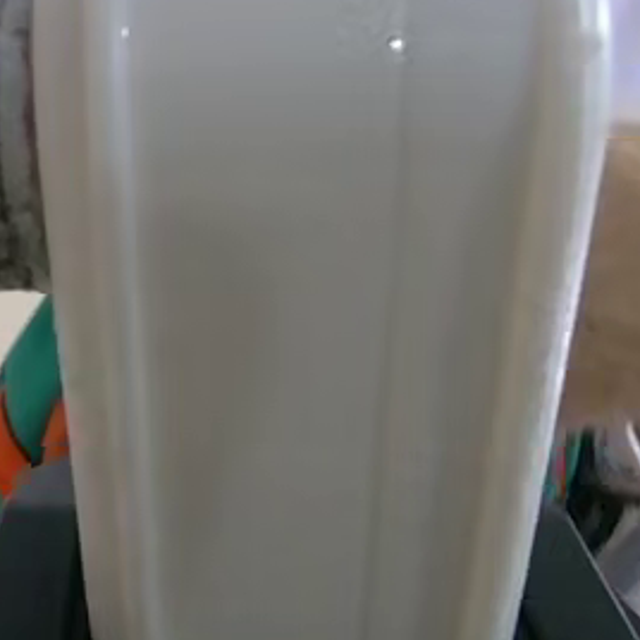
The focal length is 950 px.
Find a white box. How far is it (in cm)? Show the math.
Location: (314, 385)
Edges: (68, 400), (555, 400)
Size in pixels = 555 - 68 = 487 px
True size ≈ 3.0 cm
Depth = focal length * true size / size in pixels = 950 * 3.0 / 487 = 5.9 cm
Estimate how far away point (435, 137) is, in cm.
5.6
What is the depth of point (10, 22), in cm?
6.3
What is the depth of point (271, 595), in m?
0.059
